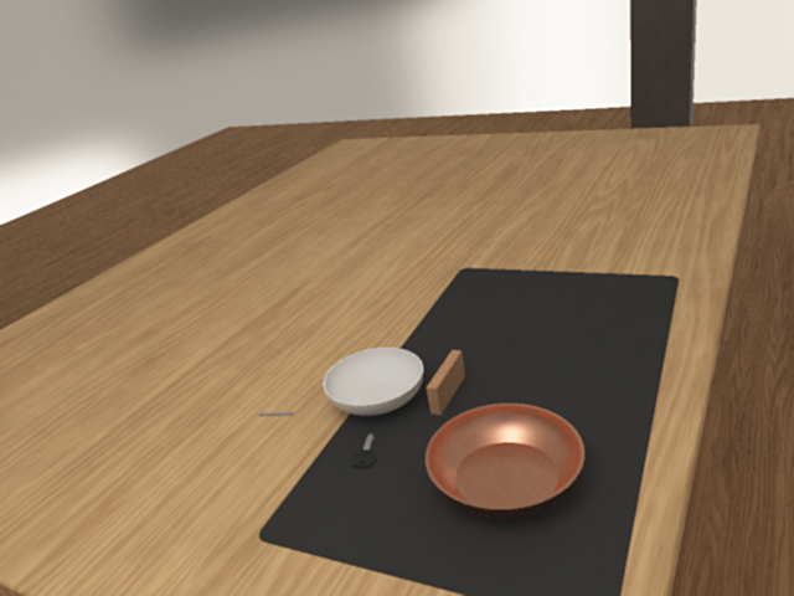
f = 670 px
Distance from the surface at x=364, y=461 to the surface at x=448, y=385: 13 cm
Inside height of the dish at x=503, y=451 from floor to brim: 3 cm
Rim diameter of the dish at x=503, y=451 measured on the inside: 14 cm
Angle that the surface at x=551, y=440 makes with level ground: 43°
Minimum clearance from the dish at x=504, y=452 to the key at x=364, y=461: 7 cm
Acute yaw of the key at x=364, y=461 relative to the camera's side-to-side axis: 80°
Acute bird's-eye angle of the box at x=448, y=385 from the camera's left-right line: 64°
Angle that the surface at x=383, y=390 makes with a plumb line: 90°
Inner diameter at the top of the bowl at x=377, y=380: 11 cm
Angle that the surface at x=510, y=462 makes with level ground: 0°
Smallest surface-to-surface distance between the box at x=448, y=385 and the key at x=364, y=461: 7 cm
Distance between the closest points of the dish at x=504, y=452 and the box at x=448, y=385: 5 cm
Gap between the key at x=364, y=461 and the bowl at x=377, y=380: 2 cm
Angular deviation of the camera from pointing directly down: 63°
